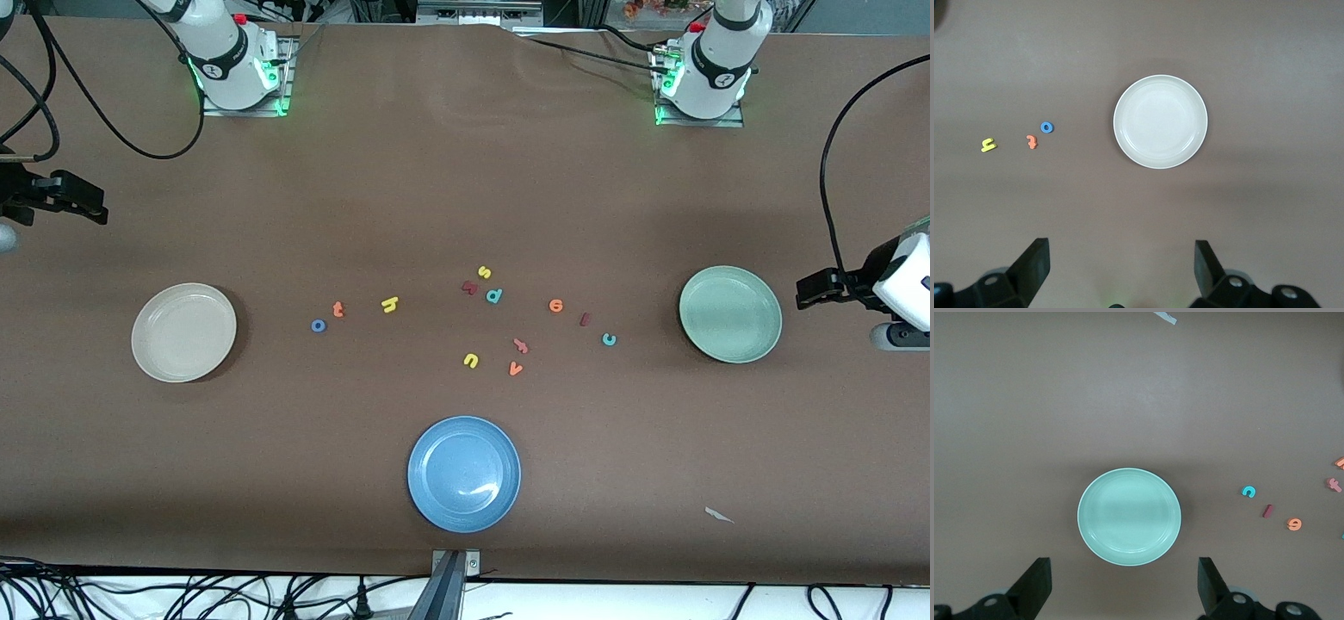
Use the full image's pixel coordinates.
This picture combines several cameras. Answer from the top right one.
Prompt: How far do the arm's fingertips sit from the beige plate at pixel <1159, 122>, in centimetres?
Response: About 40.7 cm.

